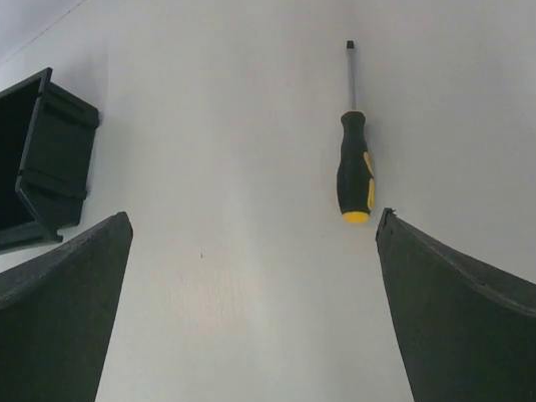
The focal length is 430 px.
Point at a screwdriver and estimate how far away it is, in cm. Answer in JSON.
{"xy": [356, 181], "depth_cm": 28.5}
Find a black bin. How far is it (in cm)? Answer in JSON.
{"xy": [22, 191], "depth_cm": 39.7}
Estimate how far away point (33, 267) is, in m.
0.10
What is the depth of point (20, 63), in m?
0.68
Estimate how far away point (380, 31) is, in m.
0.34
